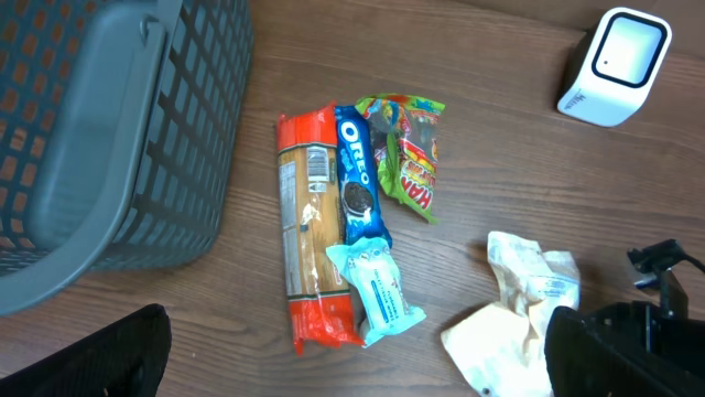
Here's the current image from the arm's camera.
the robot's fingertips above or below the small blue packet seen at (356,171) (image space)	below
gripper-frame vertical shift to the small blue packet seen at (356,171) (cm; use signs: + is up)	-9
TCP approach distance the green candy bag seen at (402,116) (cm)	36
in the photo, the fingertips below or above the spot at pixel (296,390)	above
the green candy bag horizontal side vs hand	right
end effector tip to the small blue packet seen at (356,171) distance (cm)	36
